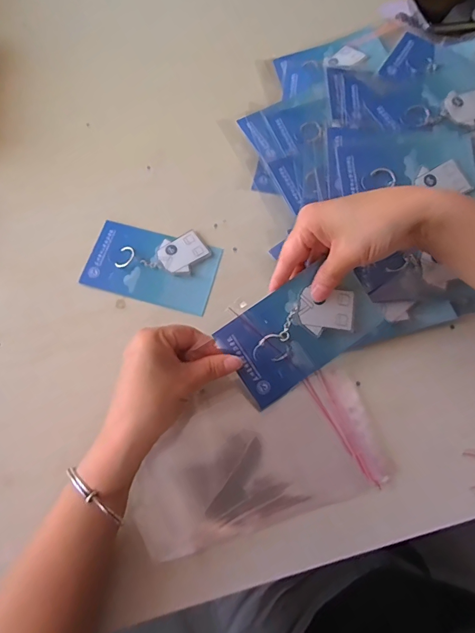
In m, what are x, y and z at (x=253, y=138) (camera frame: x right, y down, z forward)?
(0.017, -0.210, 0.460)

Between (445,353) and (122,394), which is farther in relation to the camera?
(445,353)

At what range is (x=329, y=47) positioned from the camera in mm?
521

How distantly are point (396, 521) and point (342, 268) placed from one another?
20.9 centimetres

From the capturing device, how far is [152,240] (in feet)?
1.38

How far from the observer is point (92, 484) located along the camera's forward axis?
0.904 feet

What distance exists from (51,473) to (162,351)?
0.16m

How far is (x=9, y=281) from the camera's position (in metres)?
0.41

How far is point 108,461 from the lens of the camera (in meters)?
0.28

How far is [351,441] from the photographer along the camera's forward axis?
36.4 centimetres

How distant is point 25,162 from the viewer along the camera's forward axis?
0.46 meters

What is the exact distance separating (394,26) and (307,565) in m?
0.64

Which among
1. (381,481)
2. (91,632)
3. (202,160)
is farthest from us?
(202,160)

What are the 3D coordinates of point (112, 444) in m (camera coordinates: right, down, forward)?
(-0.090, 0.090, 0.284)

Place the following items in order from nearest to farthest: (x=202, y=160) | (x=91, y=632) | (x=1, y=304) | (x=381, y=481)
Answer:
(x=91, y=632), (x=381, y=481), (x=1, y=304), (x=202, y=160)

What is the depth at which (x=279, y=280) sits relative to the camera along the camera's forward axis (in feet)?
1.12

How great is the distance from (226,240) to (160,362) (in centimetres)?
17.8

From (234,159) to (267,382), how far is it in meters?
0.26

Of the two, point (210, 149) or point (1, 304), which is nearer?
point (1, 304)

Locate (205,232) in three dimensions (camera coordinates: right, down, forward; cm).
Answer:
(-3.7, -9.5, 43.6)

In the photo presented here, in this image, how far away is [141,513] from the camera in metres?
0.33

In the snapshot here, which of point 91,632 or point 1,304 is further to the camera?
point 1,304

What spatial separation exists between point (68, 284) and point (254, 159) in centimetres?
24.9
